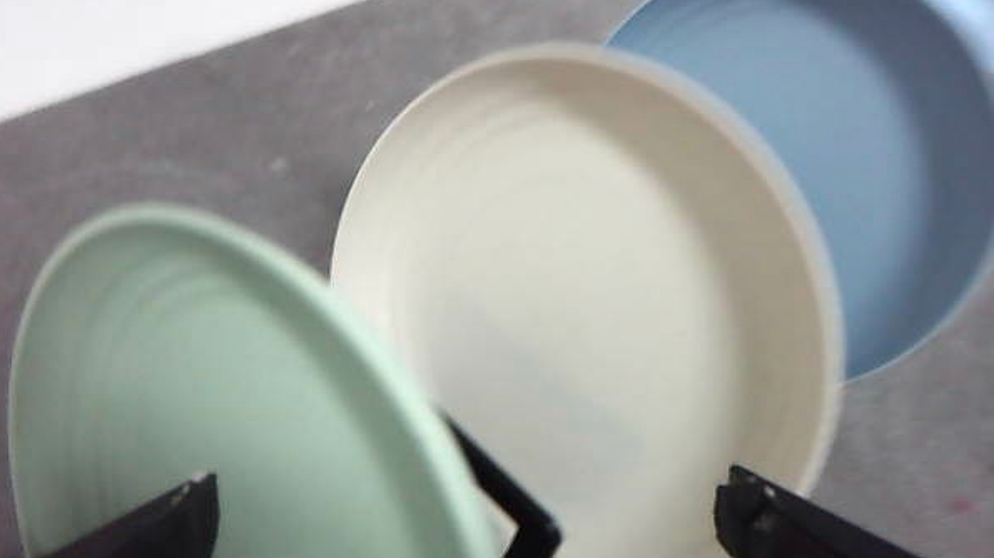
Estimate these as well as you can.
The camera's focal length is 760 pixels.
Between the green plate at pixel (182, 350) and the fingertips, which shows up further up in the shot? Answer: The green plate at pixel (182, 350).
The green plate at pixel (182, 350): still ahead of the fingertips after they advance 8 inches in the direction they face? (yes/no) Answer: No.
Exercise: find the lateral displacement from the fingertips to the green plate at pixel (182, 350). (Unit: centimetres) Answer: Left 8.3 centimetres.
